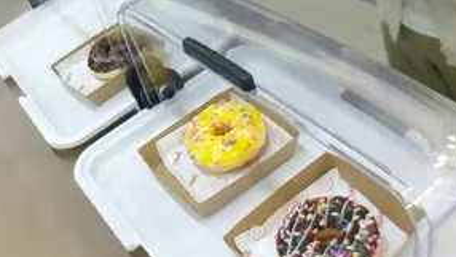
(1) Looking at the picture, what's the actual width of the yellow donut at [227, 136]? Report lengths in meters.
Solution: roughly 0.088 meters
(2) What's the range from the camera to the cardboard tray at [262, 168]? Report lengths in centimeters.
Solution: roughly 60.0 centimeters
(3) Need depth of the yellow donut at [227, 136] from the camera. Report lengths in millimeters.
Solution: roughly 634 millimeters
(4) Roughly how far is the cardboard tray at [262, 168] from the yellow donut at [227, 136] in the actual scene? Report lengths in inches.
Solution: roughly 2.3 inches
